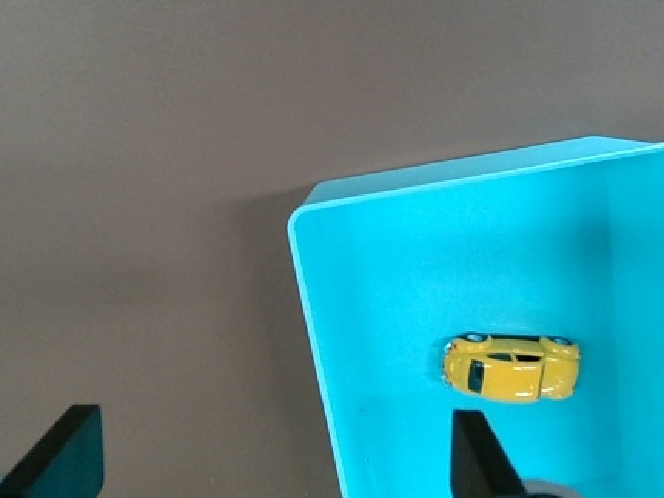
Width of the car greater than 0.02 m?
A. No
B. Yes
B. Yes
